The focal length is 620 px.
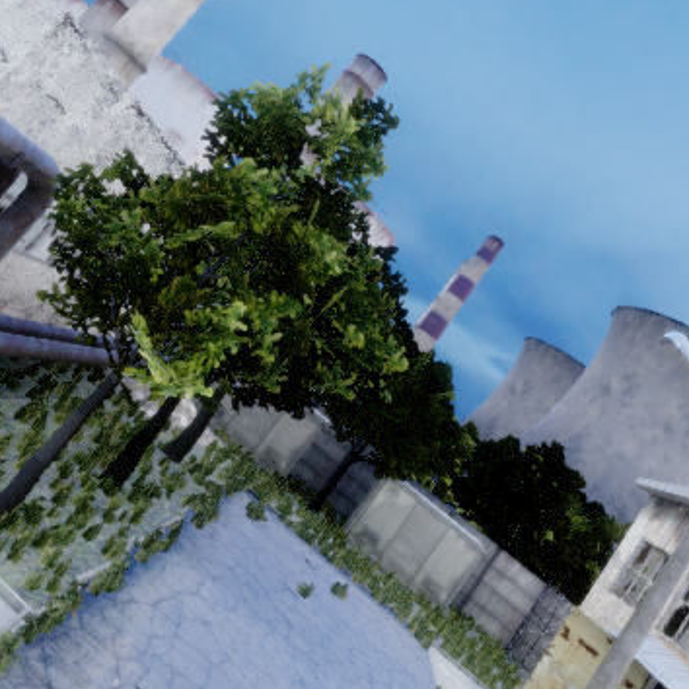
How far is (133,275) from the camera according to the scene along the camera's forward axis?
10.6 meters

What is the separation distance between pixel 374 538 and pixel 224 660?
1711cm

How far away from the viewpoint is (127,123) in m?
16.8

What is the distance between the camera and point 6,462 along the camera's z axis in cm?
1323

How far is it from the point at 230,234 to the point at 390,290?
11883 millimetres

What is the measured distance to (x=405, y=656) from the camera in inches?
822

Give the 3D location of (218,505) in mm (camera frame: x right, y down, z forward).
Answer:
(-3962, 4905, 20698)

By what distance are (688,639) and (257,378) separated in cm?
2926

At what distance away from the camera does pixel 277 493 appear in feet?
85.9

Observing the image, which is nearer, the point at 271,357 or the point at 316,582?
the point at 271,357

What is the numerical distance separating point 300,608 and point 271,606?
5.18 feet

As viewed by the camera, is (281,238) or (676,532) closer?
(281,238)

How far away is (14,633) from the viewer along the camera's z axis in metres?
8.95

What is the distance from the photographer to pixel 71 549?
1217cm

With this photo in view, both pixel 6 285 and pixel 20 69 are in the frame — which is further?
pixel 6 285

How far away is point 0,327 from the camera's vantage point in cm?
1646

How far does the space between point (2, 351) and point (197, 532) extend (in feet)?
22.3

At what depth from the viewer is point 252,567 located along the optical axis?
18044mm

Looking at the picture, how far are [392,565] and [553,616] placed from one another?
948 centimetres

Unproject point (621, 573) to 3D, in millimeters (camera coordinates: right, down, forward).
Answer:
(11425, 9152, 27045)

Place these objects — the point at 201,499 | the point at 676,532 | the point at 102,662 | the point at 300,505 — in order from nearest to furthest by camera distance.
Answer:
1. the point at 102,662
2. the point at 201,499
3. the point at 676,532
4. the point at 300,505

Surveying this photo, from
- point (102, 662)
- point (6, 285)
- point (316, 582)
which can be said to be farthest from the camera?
point (316, 582)

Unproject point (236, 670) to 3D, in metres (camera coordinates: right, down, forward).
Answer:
(-2.03, 6.01, 12.77)
